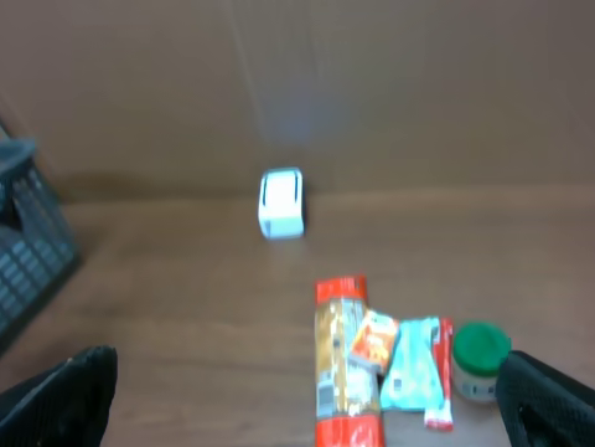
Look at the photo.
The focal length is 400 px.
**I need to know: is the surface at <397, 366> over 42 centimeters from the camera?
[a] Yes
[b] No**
[a]

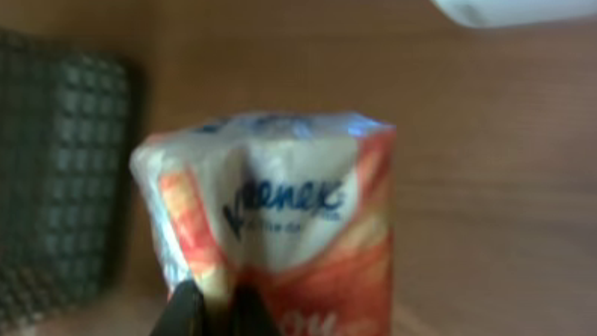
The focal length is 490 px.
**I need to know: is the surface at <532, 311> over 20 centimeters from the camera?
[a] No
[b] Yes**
[b]

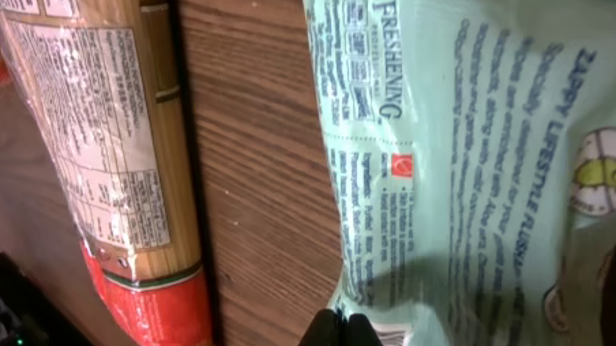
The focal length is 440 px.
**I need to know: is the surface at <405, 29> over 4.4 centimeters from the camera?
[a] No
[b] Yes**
[b]

